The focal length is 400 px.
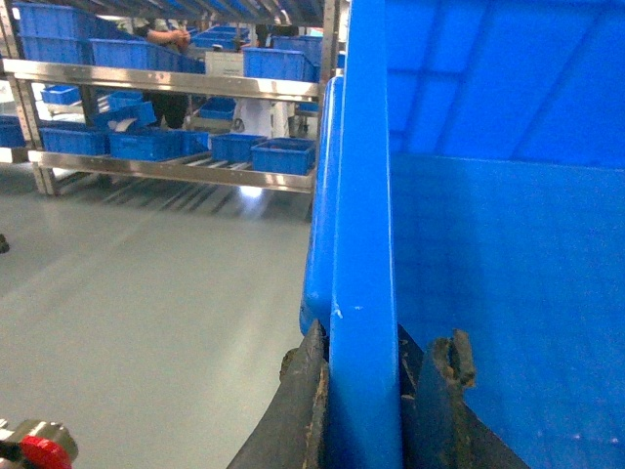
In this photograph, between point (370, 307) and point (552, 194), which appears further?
point (552, 194)

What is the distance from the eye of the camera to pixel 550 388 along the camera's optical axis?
0.236 metres

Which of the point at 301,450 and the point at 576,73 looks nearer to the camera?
the point at 301,450

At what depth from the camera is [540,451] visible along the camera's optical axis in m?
0.217

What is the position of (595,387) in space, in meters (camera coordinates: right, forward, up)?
(0.164, 0.239, -0.087)

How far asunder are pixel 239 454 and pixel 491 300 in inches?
9.26

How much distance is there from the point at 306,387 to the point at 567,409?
22.5 centimetres

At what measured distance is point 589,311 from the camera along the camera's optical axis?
0.869 ft

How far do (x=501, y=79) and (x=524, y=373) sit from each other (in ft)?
0.614

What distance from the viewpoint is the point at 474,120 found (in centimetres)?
29.1

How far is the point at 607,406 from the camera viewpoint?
0.765 feet

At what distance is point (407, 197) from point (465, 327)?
0.105 meters

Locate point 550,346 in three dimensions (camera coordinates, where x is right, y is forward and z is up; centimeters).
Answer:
(14.4, 25.0, -6.6)

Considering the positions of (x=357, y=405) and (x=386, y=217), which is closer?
(x=357, y=405)

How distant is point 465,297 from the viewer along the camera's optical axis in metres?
0.262

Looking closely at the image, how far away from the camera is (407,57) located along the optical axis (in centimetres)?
25.1

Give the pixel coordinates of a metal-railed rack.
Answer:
[177, 82]

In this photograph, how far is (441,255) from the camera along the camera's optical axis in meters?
0.278
